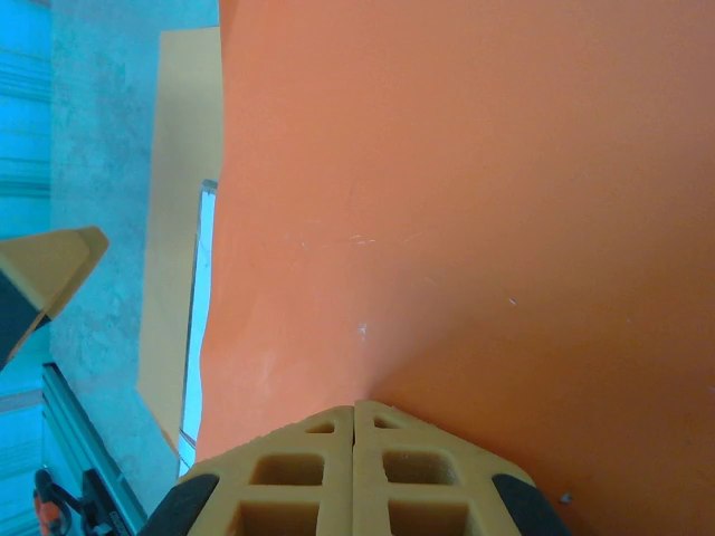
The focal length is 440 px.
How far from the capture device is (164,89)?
29.7 centimetres

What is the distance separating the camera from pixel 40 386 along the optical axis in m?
0.624

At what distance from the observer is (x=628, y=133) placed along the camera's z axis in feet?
0.200

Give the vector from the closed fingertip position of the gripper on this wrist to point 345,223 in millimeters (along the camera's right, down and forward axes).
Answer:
(-3, -43, 1)

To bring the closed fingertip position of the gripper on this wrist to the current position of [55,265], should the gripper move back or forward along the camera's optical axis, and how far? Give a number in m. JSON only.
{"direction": "forward", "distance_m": 0.111}

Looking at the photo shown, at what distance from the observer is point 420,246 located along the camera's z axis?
0.272 ft

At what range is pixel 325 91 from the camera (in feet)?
0.329

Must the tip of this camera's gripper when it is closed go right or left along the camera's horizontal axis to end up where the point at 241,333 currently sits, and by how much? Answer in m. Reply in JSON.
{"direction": "left", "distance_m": 0.032}

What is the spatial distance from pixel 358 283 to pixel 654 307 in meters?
0.052

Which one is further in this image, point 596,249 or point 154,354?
point 154,354

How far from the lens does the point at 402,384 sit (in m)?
0.088

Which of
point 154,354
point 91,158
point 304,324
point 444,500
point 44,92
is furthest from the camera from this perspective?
point 44,92

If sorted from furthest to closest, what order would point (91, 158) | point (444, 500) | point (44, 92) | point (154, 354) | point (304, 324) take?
1. point (44, 92)
2. point (91, 158)
3. point (154, 354)
4. point (304, 324)
5. point (444, 500)

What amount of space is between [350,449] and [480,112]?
0.061 metres

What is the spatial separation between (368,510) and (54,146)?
0.594 metres

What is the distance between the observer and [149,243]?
33.2cm

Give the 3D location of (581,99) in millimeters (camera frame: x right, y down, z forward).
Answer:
(34, -25, 65)

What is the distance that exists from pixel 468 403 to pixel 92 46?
46.4 cm

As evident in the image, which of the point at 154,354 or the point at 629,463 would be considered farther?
the point at 154,354

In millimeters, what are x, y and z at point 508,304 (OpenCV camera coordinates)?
(26, 6, 73)

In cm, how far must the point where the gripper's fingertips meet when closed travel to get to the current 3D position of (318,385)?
1.4

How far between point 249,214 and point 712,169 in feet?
0.314

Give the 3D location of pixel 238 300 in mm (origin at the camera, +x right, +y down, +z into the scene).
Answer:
(-32, 10, 122)

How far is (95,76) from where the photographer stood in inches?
15.40

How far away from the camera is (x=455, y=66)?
79 mm

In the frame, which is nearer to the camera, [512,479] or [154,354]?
[512,479]

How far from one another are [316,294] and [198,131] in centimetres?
21.0
